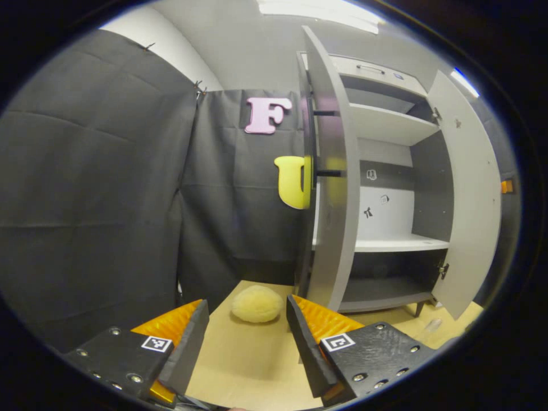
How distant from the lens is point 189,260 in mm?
965

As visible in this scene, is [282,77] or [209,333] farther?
[282,77]

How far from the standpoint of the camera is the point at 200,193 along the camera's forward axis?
3.283 ft

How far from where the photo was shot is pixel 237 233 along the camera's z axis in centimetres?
100.0

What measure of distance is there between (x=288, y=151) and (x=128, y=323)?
1335 millimetres

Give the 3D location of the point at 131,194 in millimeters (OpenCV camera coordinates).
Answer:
(-603, -56, 603)

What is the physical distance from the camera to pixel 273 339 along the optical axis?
1.325 ft

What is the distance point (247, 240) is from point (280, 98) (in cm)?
111.8

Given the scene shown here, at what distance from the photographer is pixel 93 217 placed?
0.409 m

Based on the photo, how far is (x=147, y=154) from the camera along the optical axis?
2.275ft

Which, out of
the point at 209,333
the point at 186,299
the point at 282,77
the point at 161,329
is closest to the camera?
the point at 161,329

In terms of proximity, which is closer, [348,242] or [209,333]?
[348,242]

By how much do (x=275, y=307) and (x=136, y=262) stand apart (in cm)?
61.6

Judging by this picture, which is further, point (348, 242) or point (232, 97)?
point (232, 97)

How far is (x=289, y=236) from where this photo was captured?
1.005 metres

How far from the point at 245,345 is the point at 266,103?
4.763 ft

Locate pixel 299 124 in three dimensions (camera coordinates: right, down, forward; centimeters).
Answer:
(18.7, -59.9, 108.0)

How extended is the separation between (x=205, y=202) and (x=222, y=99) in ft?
2.913

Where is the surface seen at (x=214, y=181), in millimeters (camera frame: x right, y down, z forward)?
(-344, -163, 1012)

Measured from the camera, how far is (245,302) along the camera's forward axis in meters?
0.520

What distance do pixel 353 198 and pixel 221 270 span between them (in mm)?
994

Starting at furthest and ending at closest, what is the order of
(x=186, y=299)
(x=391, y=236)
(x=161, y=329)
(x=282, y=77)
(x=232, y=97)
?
(x=282, y=77) > (x=232, y=97) > (x=186, y=299) > (x=391, y=236) > (x=161, y=329)

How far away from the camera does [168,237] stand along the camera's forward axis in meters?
0.822
